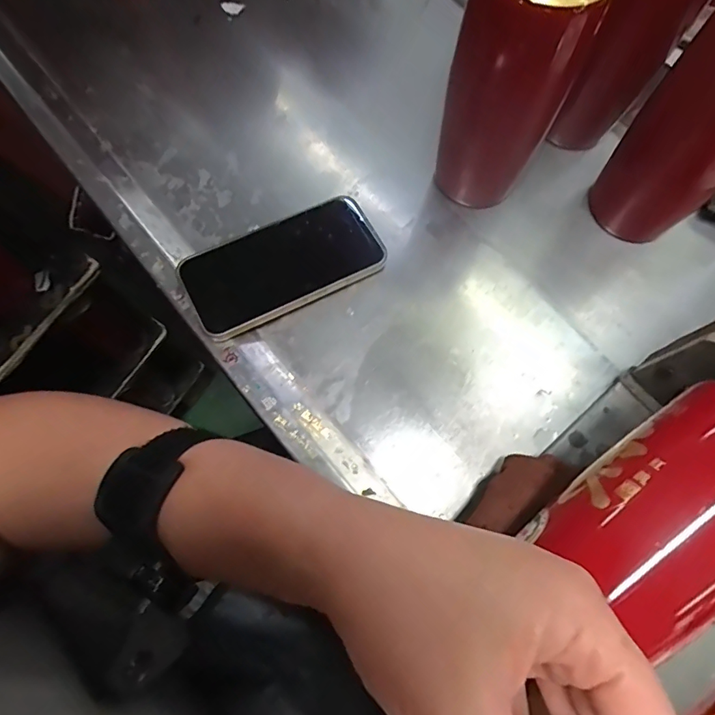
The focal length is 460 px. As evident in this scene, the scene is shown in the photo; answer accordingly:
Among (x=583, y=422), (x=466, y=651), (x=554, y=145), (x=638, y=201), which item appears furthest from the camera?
(x=554, y=145)

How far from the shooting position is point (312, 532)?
0.160m

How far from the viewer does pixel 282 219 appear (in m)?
0.378

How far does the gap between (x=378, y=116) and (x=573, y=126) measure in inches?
8.67

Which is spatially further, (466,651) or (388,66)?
(388,66)

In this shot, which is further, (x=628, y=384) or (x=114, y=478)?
(x=628, y=384)

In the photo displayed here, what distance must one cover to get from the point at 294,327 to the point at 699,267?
348 millimetres

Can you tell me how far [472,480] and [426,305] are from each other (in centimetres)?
13.9

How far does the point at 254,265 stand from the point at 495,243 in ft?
0.669

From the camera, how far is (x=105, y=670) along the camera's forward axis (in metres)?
0.173

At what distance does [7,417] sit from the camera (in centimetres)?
23.8

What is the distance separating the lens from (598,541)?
229mm

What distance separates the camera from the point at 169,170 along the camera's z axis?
399 millimetres

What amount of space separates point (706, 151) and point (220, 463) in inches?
14.61

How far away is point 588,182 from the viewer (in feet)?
1.357

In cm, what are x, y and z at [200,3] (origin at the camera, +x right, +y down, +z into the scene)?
(-16.0, -35.9, 46.7)

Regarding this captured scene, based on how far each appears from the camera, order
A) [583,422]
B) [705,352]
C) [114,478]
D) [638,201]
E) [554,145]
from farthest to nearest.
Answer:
[554,145] > [638,201] > [583,422] > [705,352] > [114,478]

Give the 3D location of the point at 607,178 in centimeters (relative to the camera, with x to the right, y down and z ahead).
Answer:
(20.7, -14.9, 38.2)

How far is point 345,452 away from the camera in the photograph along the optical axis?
13.01 inches

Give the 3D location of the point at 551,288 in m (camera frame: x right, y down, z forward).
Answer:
(0.162, -0.058, 0.383)

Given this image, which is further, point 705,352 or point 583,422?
point 583,422

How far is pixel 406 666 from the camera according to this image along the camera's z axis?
5.08 inches

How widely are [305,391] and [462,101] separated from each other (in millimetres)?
239
